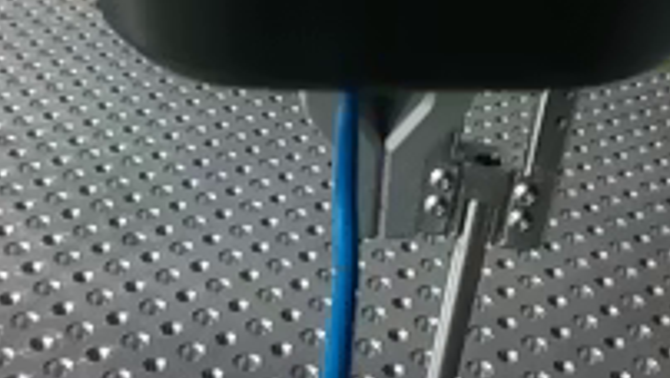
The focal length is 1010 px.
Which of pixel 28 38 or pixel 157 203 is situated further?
pixel 28 38

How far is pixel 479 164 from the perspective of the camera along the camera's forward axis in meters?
0.23

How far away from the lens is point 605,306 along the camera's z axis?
0.40m

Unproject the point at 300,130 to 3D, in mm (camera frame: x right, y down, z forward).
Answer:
(-18, -29, 505)

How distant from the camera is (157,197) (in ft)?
1.42

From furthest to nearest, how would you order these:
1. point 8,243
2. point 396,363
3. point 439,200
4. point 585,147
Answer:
point 585,147, point 8,243, point 396,363, point 439,200

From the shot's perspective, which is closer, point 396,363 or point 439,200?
point 439,200

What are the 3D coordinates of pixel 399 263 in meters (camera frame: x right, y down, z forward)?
(0.026, 0.030, 0.411)

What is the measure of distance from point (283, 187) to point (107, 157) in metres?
0.08

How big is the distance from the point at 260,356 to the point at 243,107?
0.20 m

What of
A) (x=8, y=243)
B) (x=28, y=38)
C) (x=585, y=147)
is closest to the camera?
(x=8, y=243)

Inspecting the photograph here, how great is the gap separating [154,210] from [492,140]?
0.613ft

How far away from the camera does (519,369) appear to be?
363 millimetres

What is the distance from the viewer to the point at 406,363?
14.09 inches

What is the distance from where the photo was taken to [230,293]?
381mm

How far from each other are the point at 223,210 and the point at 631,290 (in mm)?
172

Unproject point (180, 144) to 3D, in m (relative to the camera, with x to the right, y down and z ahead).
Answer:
(-0.073, -0.021, 0.476)

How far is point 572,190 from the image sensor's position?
48.3cm

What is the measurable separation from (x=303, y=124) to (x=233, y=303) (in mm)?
156

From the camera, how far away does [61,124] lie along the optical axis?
0.48m

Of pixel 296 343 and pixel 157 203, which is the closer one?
pixel 296 343

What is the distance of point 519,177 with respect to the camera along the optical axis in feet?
0.75

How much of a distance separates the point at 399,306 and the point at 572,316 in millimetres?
67
